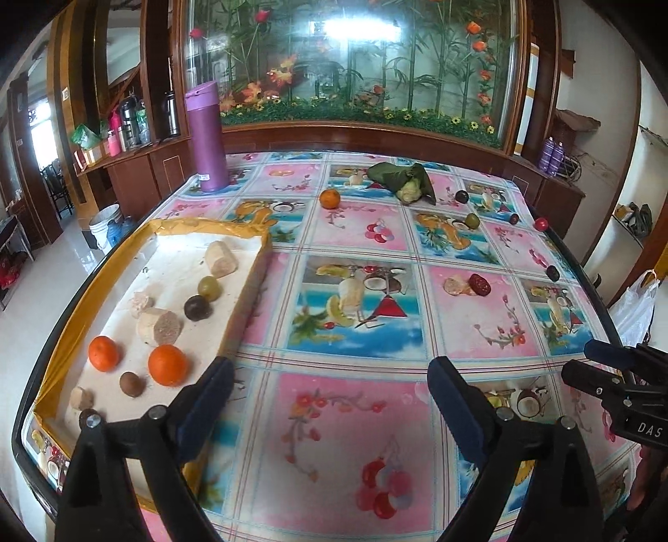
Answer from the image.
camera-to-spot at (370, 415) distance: 17.4cm
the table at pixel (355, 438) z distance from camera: 16.1cm
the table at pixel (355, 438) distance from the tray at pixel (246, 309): 14.1cm
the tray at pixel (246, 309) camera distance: 22.0cm
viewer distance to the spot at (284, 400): 18.1cm
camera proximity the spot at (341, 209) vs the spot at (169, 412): the spot at (169, 412)
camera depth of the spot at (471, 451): 6.1cm
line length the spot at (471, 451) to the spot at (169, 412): 10.1cm
